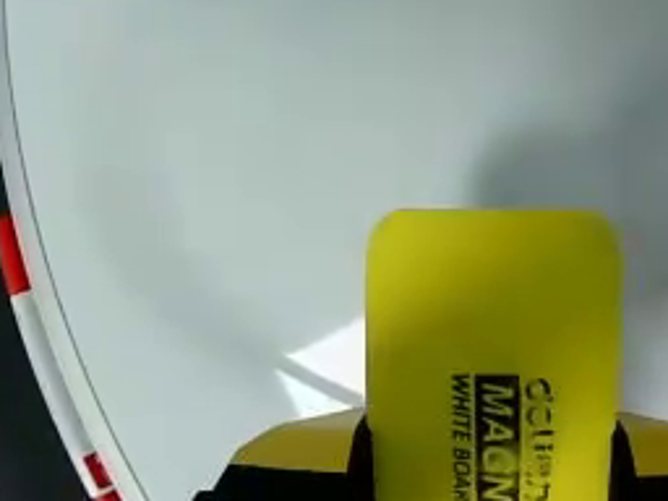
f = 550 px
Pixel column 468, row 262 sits 9.6 centimetres from the camera.
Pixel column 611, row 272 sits 8.9 centimetres from the camera.
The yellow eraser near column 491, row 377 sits 9.3 centimetres from the camera.
